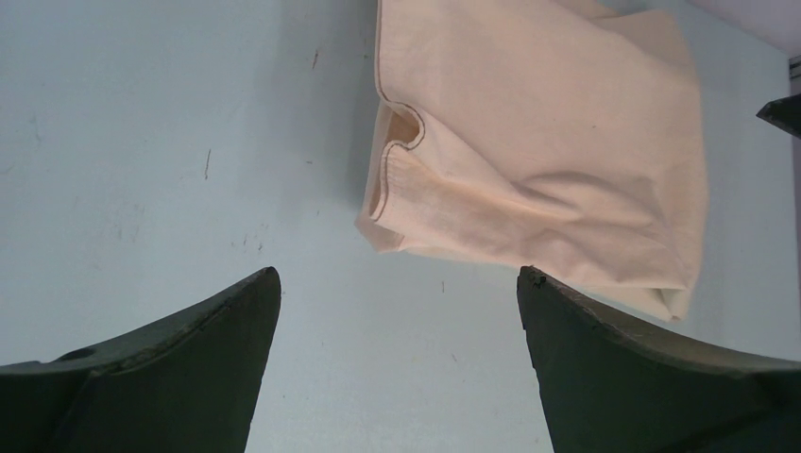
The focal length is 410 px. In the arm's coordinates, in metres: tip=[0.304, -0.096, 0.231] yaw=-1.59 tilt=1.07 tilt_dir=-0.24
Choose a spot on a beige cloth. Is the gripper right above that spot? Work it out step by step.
Beige cloth: pixel (537, 167)
Going straight down, the gripper lands at: (305, 282)
Gap right in the image ~ 0.231 m
Gap up in the image ~ 0.118 m
Image right, in the arm's axes = (cos(yaw), sin(yaw)) = (cos(-1.59), sin(-1.59)) = (-0.019, -1.000)
Image up, in the arm's axes = (-sin(yaw), cos(yaw)) = (1.000, -0.019)
Move = gap right * image right + gap up * image up = 0.231 * (-0.019, -1.000) + 0.118 * (1.000, -0.019) = (0.114, -0.233) m
Goal = tip + move = (0.304, -0.096) + (0.114, -0.233) = (0.418, -0.329) m
Length of the move = sqrt(0.114**2 + (-0.233)**2) = 0.259 m
Lined up (within 0.02 m)? 0.259 >= 0.02, so no
